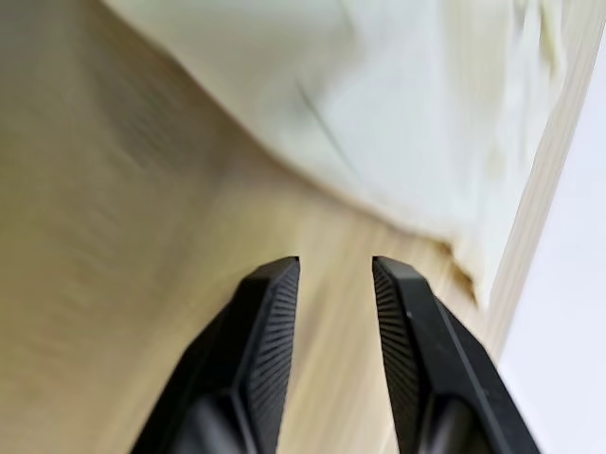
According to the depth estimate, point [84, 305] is 0.090 m from the camera.
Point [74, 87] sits 0.079 m from the camera.
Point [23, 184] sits 0.076 m from the camera.
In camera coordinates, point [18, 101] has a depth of 0.073 m.
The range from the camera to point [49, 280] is 0.085 m.
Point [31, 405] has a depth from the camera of 0.089 m.
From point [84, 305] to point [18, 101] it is 0.059 m.
